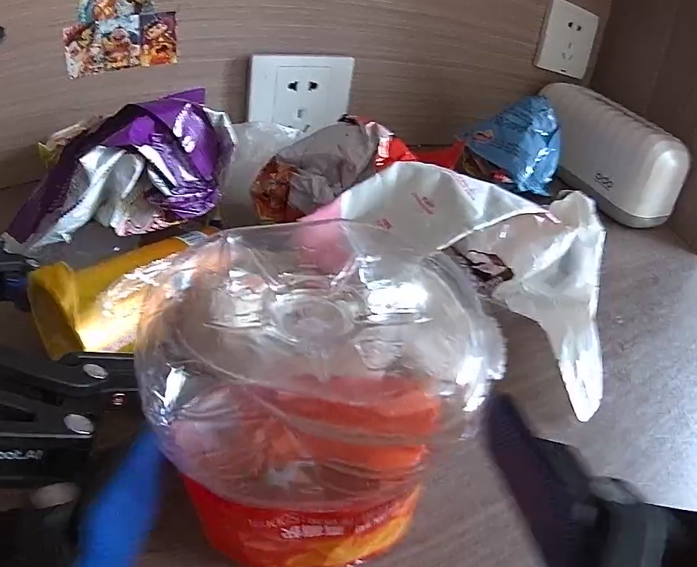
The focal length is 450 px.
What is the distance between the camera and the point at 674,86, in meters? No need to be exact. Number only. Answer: 0.35
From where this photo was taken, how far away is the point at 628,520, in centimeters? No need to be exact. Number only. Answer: 6
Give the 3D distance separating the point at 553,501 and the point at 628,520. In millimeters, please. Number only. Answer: 17
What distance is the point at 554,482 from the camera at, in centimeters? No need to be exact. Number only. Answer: 8
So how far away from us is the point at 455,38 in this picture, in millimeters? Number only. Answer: 359
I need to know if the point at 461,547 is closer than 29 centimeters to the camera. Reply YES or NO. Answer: YES
